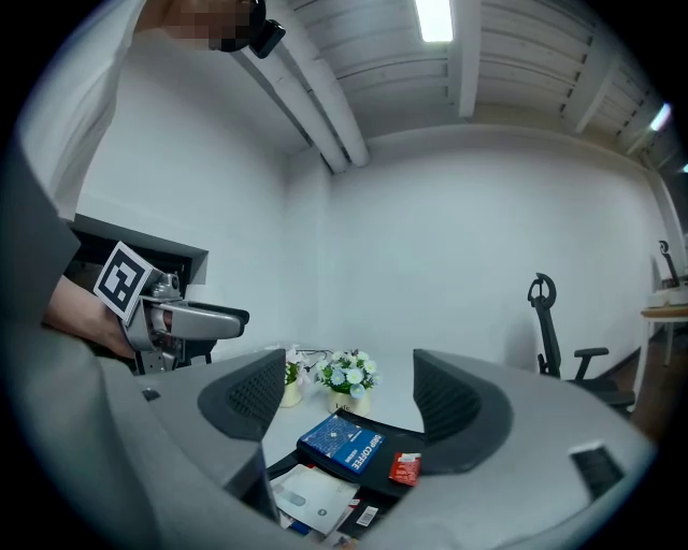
[INFO] measured depth of the surface at (358,416): 11.2 inches
[INFO] the surface at (358,416) / the surface at (436,307) distance: 37.7 inches
[INFO] nearest to cam (the surface at (338,173)|the surface at (436,307)): the surface at (436,307)
[INFO] the surface at (468,141) distance from viewpoint: 40.0 inches
[INFO] depth at the surface at (444,179): 43.0 inches
[INFO] sensor-to-surface at (237,145) distance: 35.8 inches
[INFO] sensor-to-surface at (246,299) distance: 38.8 inches
[INFO] true distance the surface at (237,145) to the surface at (338,173): 38.0 inches
